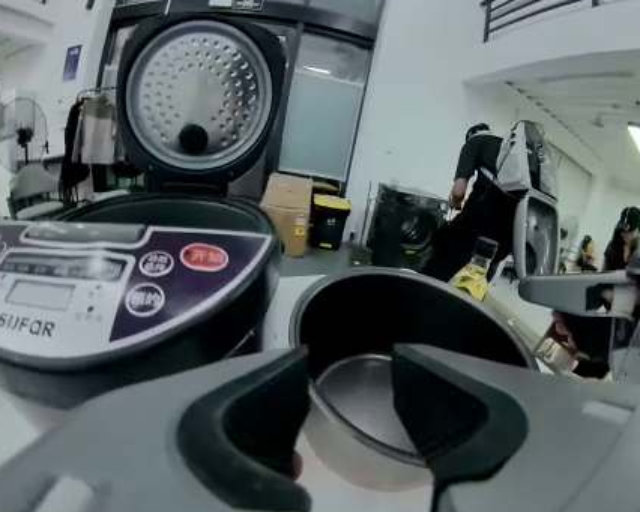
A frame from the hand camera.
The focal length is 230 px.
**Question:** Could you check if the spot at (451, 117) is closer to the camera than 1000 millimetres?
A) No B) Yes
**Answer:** A

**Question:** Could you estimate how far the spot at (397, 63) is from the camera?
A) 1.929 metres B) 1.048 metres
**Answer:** A

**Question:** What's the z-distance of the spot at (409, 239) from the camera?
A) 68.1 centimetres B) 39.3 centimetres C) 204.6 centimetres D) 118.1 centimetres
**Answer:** C

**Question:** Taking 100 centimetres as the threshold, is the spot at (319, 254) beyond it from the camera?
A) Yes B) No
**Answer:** A

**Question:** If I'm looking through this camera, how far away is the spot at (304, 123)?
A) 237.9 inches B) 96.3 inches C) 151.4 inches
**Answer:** B

